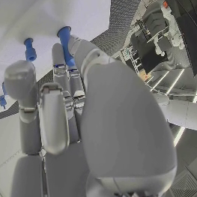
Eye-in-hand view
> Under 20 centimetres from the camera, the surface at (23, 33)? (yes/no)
Yes
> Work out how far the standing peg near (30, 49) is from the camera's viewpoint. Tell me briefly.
It's about 9.3 centimetres away.
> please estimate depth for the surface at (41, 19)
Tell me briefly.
Depth: 8.3 centimetres.
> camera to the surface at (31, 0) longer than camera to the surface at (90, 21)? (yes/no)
No
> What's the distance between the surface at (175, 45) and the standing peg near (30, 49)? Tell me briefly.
approx 310.4 centimetres
